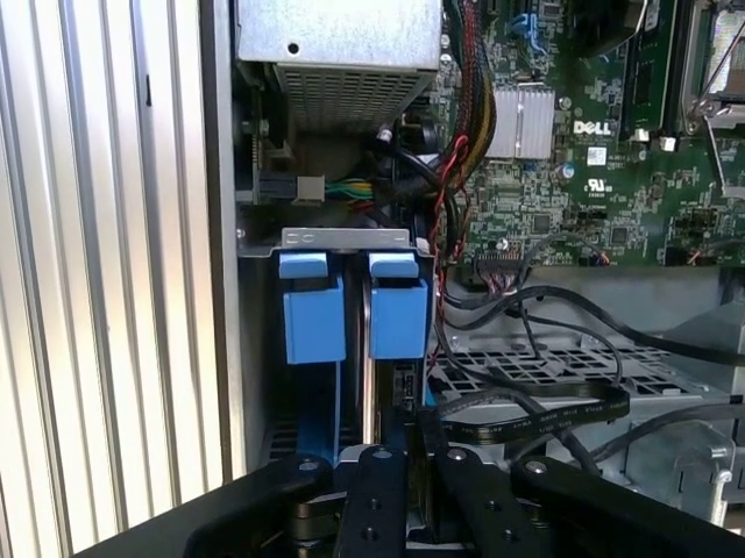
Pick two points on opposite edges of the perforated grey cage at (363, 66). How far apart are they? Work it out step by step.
Actual span ≈ 5.1 cm
Opposite edges: (274, 66), (438, 66)
Span in pixels = 438 - 274 = 164 px
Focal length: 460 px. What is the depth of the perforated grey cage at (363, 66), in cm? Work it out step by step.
Depth = focal length · actual span / span in pixels = 460 · 5.1 / 164 = 14.3 cm
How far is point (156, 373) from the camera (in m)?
0.313
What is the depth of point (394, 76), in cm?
15.0
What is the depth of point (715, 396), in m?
0.253
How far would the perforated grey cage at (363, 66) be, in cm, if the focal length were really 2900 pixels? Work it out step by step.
Depth = focal length · actual span / span in pixels = 2900 · 5.1 / 164 = 90.2 cm
